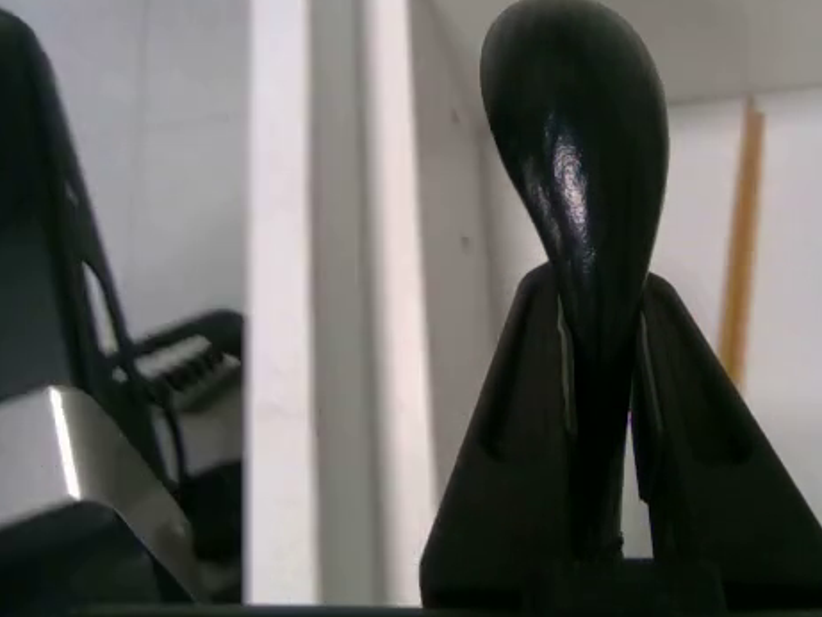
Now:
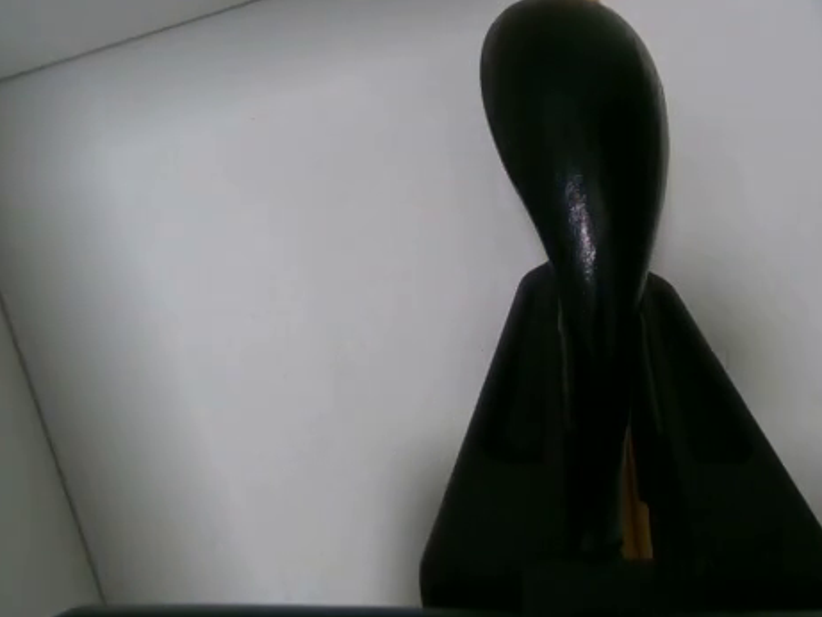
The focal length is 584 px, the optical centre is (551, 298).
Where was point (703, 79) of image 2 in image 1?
[792, 190]
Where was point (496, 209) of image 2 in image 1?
[685, 224]
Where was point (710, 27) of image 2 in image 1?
[801, 168]
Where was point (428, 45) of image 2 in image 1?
[672, 151]
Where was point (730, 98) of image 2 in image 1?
[803, 201]
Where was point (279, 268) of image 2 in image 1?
hidden
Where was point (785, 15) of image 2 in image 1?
out of view
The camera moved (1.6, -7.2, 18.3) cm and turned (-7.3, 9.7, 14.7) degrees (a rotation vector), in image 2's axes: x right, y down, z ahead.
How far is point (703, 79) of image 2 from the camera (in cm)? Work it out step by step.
Same point in image 1: (792, 190)
Lens distortion: small
Corrected for the turn = (792, 190) rotated by (7.3, -9.7, -14.7) degrees = (647, 73)
Disparity in x = 647 − 703 = -56 px
Pixels from centre = 647 − 551 = 96 px
Depth = (focal length × move right − pixels from centre × move ahead) / disparity = (584 × 1.6 − 96 × 18.3) / (-56) = (934.4 − 1756.8) / (-56) = -822.4 / (-56) = 14.7 cm
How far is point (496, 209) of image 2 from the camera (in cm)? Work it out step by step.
Same point in image 1: (685, 224)
Lens distortion: small
Corrected for the turn = (685, 224) rotated by (7.3, -9.7, -14.7) degrees = (554, 130)
Disparity in y = 130 − 209 = -79 px
Pixels from centre = 130 − 298 = -168 px
Depth = (focal length × move down − pixels from centre × move ahead) / disparity = (584 × (-7.2) − (-168) × 18.3) / (-79) = (-4204.8 − (-3074.4)) / (-79) = -1130.4 / (-79) = 14.3 cm
